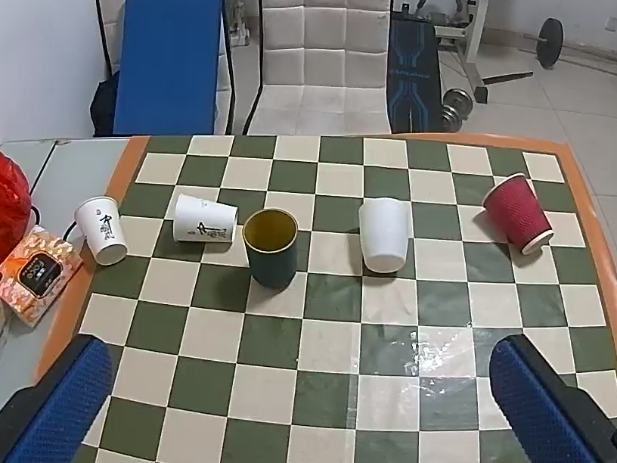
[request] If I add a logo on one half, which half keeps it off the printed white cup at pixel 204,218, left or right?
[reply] Right.
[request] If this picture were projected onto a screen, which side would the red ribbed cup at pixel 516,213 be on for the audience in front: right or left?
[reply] Right.
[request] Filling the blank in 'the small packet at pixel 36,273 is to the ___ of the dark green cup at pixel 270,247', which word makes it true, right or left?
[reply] Left.
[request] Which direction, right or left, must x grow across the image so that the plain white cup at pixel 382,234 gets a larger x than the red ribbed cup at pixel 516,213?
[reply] Left.
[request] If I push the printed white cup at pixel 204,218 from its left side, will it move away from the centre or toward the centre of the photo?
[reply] Toward the centre.
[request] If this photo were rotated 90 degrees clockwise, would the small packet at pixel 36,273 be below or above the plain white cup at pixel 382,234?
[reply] Above.
